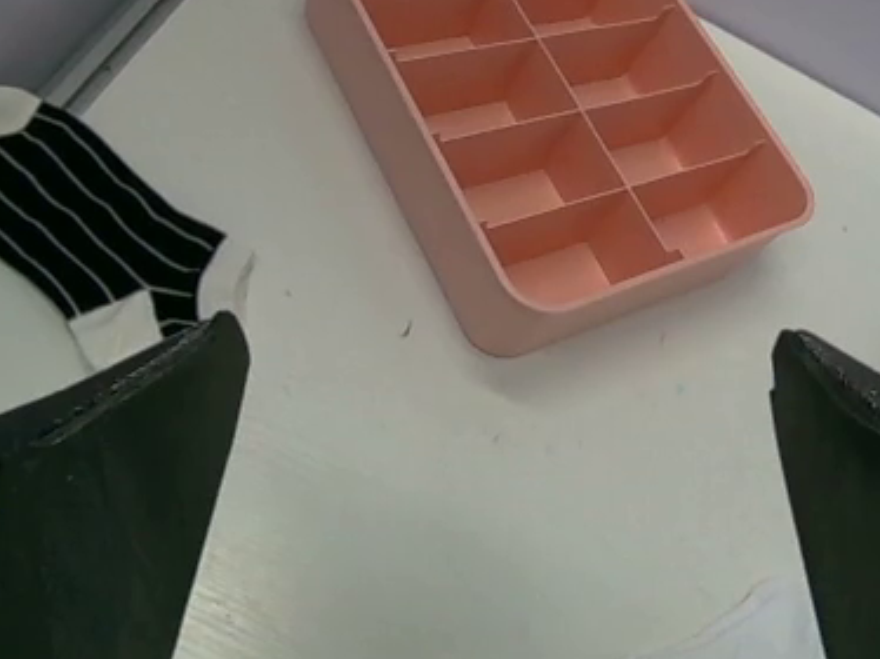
side-to-side offset of the sock located at (15,170) from fingertips
A: right by 28 cm B: left by 28 cm
B: left by 28 cm
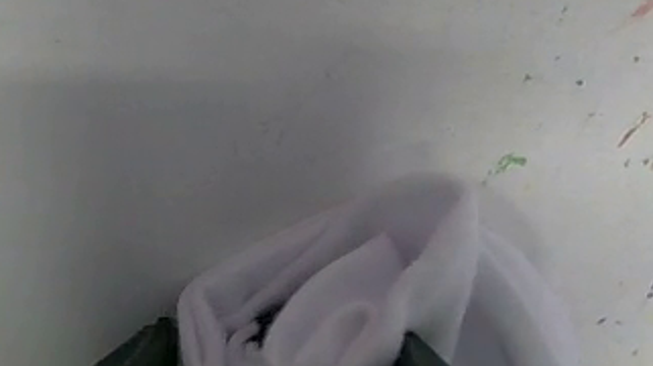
side-to-side offset of the small white fabric sock located at (399,261) from fingertips
A: left by 2 cm B: right by 2 cm
B: right by 2 cm
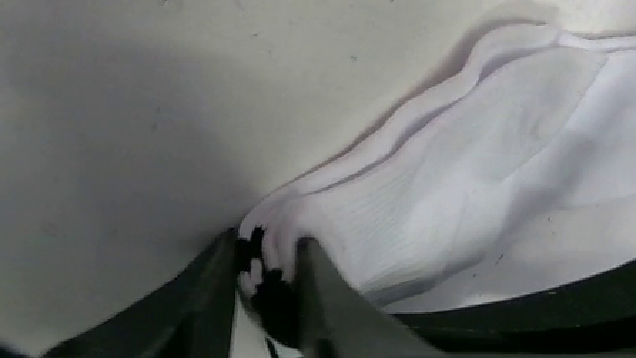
side-to-side offset of the white fabric sock located at (562,159) from fingertips
A: right by 12 cm B: left by 12 cm
A: right by 12 cm
